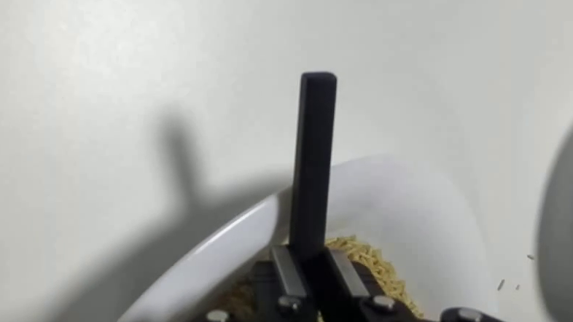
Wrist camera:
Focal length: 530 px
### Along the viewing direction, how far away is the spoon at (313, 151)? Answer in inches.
Depth: 6.1 in.

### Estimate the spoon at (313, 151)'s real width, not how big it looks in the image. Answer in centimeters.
Something like 1.1 cm.

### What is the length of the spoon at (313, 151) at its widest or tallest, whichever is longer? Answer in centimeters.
It comes to about 5.5 cm.

